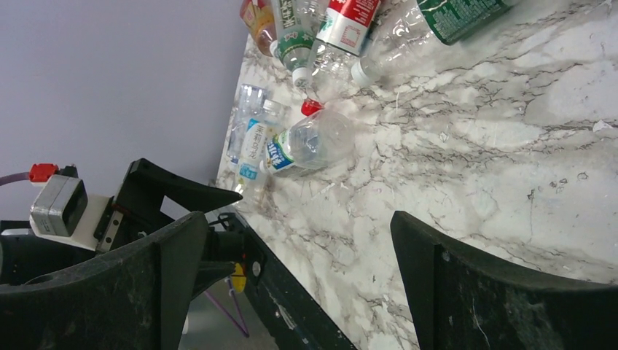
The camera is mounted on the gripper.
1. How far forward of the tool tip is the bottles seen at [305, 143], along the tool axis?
About 21.7 cm
